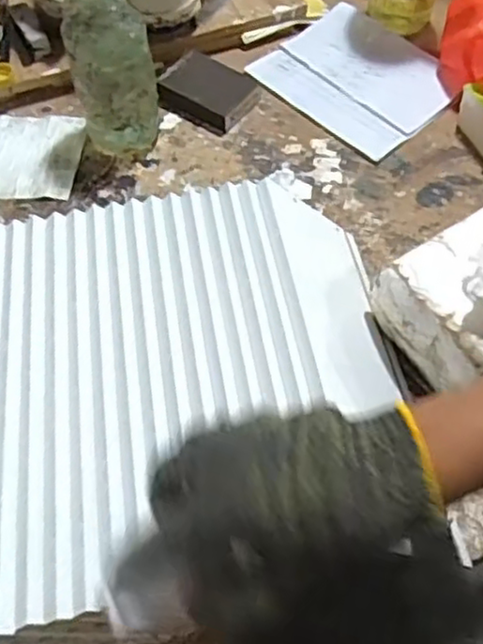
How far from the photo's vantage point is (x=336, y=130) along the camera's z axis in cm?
74.6

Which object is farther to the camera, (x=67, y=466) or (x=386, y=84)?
(x=386, y=84)

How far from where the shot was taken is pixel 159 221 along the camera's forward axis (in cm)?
57.0

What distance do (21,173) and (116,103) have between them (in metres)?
0.133

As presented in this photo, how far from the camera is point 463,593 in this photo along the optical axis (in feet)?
1.426

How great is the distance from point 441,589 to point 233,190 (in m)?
0.318

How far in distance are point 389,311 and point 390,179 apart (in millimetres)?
210

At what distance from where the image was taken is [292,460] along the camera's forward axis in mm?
360

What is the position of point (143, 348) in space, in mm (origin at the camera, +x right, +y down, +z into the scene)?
(-70, 17, 526)

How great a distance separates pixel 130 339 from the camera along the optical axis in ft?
1.746

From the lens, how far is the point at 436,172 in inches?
27.92

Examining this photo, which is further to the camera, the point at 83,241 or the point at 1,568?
the point at 83,241

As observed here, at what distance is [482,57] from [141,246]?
0.399 m

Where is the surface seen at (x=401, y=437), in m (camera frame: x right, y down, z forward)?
(0.080, 0.056, 0.367)

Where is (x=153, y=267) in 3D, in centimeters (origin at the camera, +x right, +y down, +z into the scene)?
(-6.8, -4.4, 55.6)

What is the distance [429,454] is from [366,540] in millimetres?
49

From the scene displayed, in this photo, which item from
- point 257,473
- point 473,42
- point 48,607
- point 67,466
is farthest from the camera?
point 473,42

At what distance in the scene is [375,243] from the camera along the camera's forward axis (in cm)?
66.8

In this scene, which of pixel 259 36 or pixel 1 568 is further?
pixel 259 36

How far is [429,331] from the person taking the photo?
1.709ft

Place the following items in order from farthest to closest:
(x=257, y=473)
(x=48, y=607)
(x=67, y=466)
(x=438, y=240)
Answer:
(x=438, y=240) > (x=67, y=466) > (x=48, y=607) > (x=257, y=473)

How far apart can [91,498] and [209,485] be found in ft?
0.425

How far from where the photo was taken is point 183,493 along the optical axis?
37.8cm
